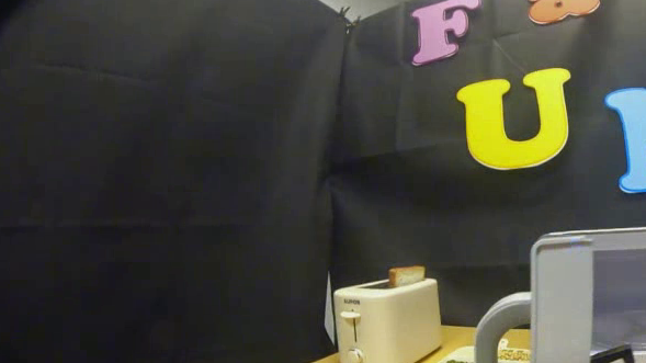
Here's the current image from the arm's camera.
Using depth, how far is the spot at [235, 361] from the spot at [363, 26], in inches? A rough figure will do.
~56 inches
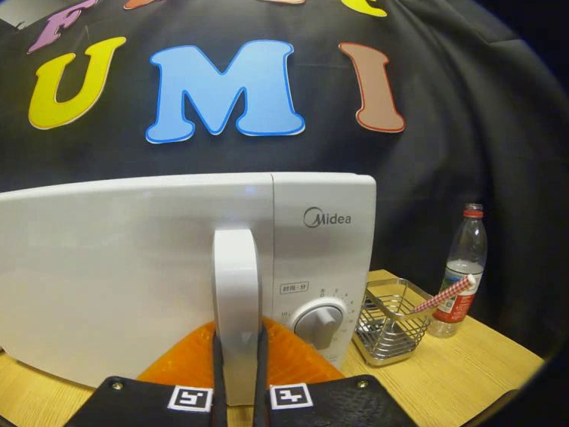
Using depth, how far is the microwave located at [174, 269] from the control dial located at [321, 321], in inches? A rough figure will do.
~4 inches
